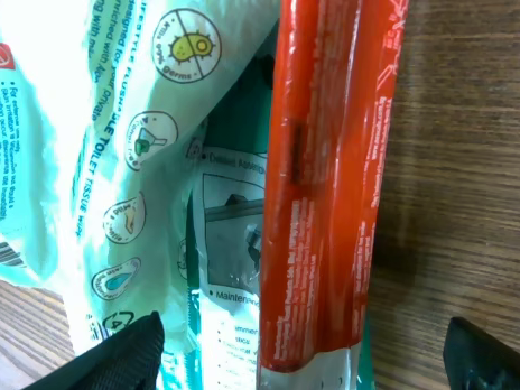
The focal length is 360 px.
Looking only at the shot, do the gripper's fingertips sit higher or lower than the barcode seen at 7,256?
lower
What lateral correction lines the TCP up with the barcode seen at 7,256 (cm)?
left: 8
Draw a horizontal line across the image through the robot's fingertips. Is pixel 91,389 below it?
yes
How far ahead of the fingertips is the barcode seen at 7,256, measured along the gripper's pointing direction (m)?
0.01
